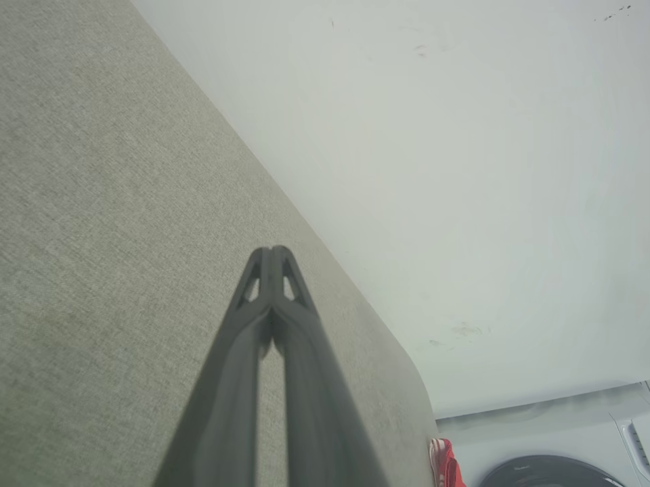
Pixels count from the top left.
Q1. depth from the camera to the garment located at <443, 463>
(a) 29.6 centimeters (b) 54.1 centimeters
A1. b

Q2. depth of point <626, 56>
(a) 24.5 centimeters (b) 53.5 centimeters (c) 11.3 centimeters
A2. b

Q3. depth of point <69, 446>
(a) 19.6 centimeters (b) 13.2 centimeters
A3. b

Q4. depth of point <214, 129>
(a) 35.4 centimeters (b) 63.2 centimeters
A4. a

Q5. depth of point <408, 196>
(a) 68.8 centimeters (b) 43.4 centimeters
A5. a

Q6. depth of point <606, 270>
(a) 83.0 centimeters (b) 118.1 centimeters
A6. a

